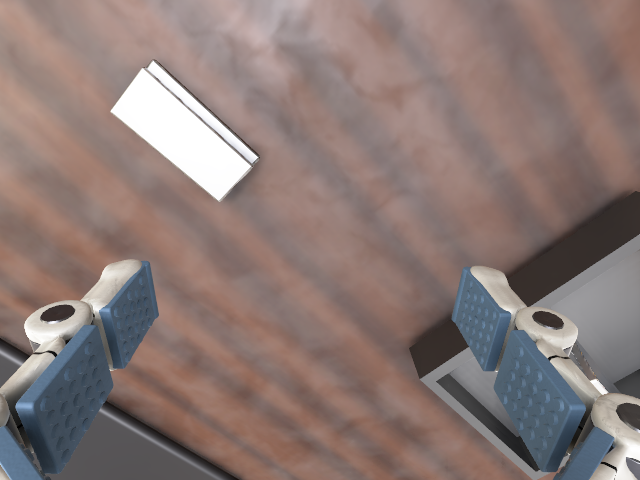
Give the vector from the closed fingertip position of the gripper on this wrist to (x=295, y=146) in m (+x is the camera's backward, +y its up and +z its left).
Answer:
(-0.137, 0.084, 0.013)

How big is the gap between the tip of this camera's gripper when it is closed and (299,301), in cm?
19.7

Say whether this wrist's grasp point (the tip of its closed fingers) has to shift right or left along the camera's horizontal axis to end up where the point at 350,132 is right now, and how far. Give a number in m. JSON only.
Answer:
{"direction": "right", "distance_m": 0.026}

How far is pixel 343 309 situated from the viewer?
1.107 feet

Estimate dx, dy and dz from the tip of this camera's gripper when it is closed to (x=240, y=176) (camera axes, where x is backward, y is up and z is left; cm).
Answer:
(-13.2, 6.2, 5.1)

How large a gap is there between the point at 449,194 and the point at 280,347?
0.645ft

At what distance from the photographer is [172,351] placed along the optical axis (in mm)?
352

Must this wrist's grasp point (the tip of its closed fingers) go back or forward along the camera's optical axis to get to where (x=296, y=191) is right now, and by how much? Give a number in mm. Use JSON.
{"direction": "forward", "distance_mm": 151}

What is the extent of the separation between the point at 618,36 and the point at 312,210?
230 millimetres

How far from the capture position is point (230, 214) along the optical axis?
0.297 m

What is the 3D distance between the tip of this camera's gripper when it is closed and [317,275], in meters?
0.183

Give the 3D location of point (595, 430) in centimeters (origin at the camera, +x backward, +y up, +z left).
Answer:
(-7.7, -3.8, -5.4)

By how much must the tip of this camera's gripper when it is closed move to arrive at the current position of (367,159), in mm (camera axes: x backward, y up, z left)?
(-142, 76, -38)

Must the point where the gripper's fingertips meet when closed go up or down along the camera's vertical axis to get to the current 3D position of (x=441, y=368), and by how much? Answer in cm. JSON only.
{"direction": "down", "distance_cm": 8.5}

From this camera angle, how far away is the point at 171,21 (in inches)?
9.48

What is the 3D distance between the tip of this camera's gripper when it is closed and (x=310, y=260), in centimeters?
17.7

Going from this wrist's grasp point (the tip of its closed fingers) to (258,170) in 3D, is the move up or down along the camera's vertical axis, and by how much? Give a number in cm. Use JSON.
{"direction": "up", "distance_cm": 6.8}

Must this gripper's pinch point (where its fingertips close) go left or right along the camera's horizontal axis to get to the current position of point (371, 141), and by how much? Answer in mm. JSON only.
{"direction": "right", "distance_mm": 41}

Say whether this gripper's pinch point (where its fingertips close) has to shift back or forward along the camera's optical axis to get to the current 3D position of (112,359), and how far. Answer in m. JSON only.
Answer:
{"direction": "back", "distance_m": 0.025}

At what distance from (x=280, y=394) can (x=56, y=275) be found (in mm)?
222
